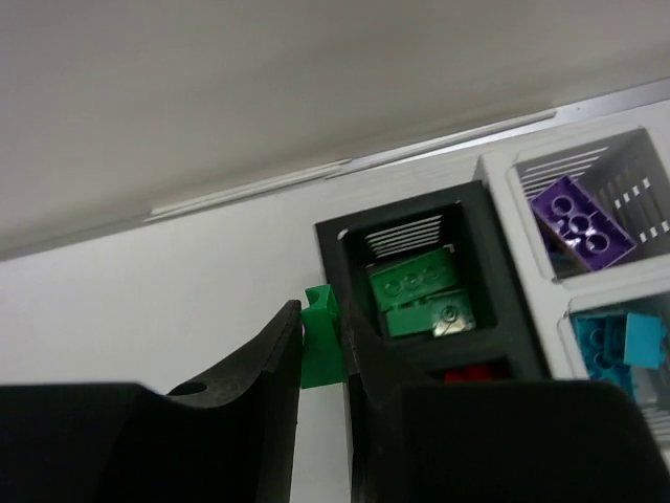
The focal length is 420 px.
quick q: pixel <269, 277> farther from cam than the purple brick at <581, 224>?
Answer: yes
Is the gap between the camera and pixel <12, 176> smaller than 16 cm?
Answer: no
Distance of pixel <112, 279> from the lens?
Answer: around 43.7 cm
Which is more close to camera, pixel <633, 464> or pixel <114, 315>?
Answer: pixel <633, 464>
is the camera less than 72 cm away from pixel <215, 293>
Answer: yes
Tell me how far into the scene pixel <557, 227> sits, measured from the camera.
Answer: around 28.0 cm
